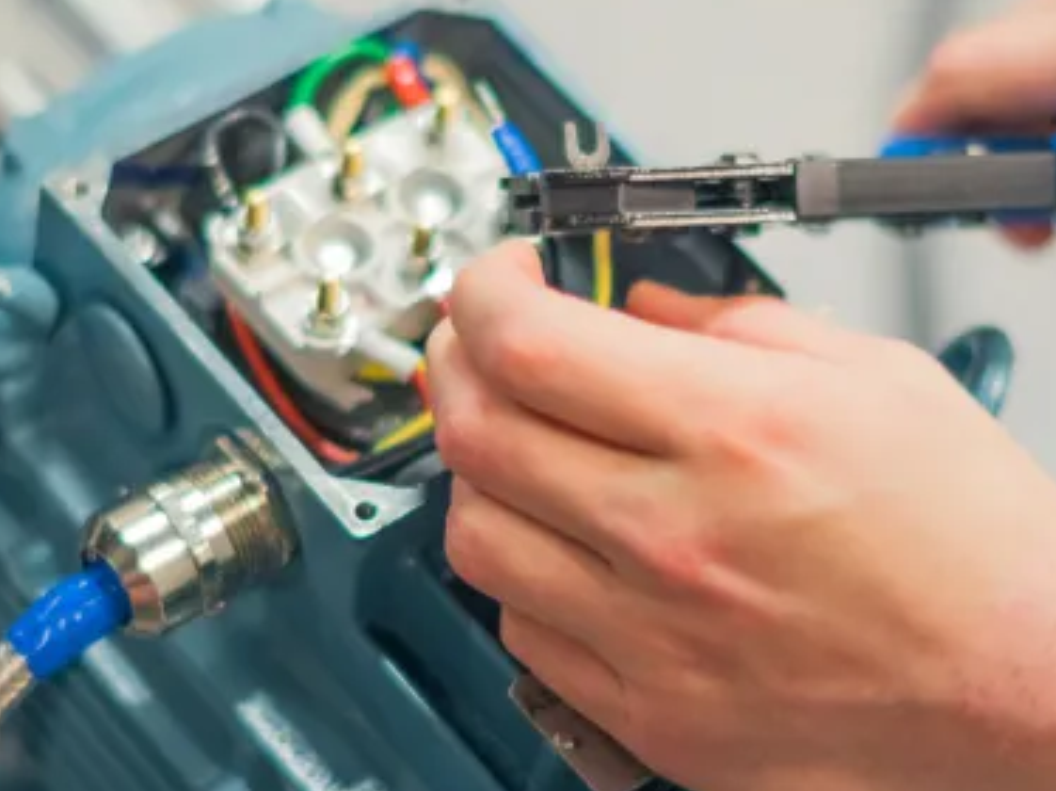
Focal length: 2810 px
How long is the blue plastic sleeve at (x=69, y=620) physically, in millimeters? The object referred to as the blue plastic sleeve at (x=69, y=620) is roughly 23mm long.
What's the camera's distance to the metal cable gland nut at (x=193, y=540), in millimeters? In camera coordinates, the metal cable gland nut at (x=193, y=540) has a depth of 504mm.
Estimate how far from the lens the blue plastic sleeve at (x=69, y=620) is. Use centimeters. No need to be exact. From where the picture was taken, the blue plastic sleeve at (x=69, y=620) is about 51cm away.
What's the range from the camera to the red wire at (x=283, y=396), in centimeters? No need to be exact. Relative to the camera, the red wire at (x=283, y=396) sits at a depth of 54cm.
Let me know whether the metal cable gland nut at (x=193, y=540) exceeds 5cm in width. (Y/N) N
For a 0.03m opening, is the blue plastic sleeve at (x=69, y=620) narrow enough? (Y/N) Y
